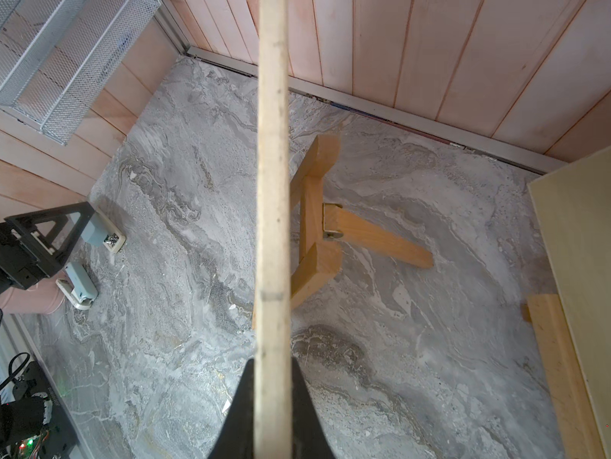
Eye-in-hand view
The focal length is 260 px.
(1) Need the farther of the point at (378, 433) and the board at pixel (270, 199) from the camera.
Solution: point at (378, 433)
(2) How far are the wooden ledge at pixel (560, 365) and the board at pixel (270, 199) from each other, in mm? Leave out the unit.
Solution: 346
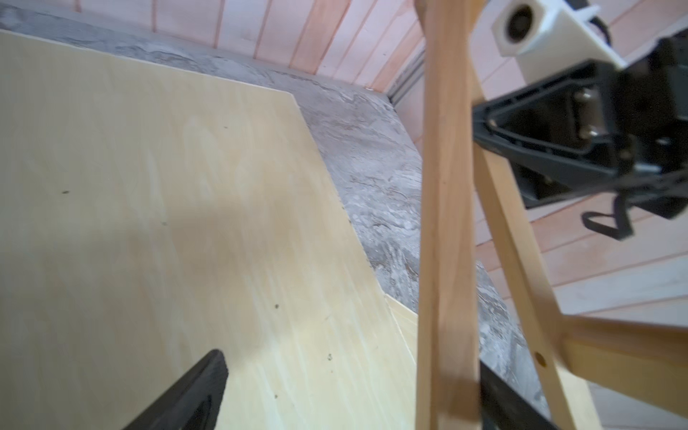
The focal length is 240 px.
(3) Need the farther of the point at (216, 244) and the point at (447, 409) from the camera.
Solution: point at (216, 244)
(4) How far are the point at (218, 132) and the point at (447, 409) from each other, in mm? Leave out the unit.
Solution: 238
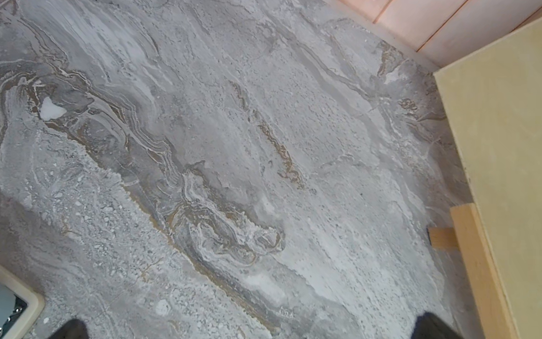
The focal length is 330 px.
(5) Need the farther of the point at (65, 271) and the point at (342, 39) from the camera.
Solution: point at (342, 39)
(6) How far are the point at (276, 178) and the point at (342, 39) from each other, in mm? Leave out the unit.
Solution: 201
